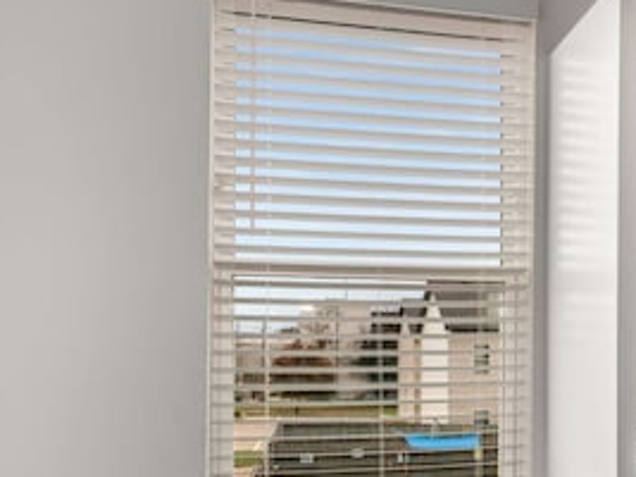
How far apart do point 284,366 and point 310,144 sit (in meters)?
0.58

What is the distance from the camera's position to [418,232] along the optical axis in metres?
1.86

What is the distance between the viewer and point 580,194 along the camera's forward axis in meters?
1.61

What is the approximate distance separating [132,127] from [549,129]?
1089mm

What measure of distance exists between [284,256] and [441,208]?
445 millimetres

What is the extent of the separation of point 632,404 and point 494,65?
103cm

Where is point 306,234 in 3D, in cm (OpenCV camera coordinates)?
(-2, 0, 183)

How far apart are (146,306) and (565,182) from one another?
1109 millimetres

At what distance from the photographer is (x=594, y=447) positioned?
145 centimetres

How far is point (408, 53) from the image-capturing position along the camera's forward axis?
6.27 feet

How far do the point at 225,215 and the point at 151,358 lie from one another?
407 mm

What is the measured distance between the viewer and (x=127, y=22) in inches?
73.7

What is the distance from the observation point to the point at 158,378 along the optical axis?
5.74 feet

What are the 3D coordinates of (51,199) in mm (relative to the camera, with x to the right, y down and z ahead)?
(-630, -80, 1800)

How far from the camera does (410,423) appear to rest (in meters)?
1.78

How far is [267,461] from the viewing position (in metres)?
1.75

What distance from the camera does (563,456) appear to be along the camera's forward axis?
164cm

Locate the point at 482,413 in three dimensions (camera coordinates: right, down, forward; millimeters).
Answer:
(458, 487, 1799)
